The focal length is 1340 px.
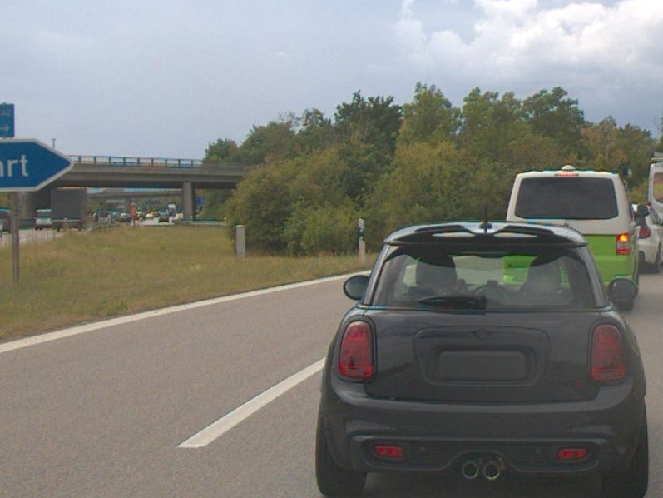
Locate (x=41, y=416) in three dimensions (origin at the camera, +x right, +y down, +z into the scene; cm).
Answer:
(-207, 114, 1000)

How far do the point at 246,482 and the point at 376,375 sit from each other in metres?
1.25

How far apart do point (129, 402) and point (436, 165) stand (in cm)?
4717

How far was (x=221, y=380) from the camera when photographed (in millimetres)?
11840

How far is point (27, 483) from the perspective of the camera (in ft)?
25.1

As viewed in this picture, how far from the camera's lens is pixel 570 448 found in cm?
645

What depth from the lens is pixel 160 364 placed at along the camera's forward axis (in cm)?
1302

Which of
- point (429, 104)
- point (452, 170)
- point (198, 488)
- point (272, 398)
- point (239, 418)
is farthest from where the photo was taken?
point (429, 104)

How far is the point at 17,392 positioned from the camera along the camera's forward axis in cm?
1117

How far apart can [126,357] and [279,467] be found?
5.86 metres

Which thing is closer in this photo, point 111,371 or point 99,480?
point 99,480

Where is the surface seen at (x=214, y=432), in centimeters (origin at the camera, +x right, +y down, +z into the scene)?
(-78, 117, 919)

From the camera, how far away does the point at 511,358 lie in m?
6.54

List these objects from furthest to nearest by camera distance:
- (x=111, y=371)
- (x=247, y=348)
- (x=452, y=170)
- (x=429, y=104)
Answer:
1. (x=429, y=104)
2. (x=452, y=170)
3. (x=247, y=348)
4. (x=111, y=371)

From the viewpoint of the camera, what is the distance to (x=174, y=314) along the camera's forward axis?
1884 cm

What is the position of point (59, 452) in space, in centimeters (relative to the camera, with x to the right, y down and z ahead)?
(-168, 120, 865)

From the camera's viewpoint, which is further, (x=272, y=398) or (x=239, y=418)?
(x=272, y=398)

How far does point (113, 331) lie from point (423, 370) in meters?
10.2

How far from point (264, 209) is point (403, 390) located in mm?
52856

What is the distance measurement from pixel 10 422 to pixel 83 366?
322 cm

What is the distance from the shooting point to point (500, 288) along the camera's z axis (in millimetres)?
8589

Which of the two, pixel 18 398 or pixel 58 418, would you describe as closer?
pixel 58 418

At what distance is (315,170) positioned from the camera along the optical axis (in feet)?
219
